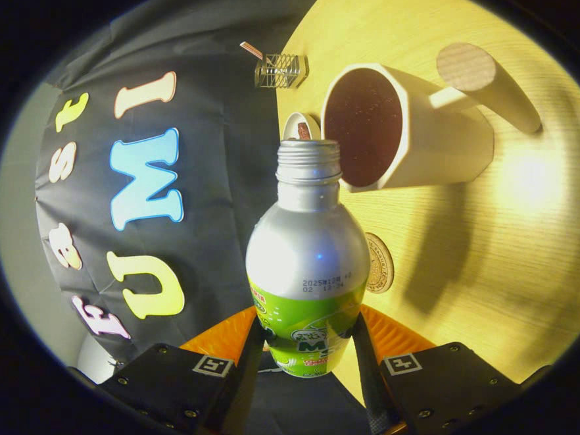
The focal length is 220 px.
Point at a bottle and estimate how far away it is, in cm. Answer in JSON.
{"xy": [307, 256], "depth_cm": 8.3}
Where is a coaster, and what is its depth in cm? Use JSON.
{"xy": [380, 278], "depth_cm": 31.8}
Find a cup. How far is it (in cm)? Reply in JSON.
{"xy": [415, 139], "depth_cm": 9.0}
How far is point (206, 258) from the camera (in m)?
0.65
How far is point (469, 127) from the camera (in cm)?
9.7
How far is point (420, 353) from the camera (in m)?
0.07
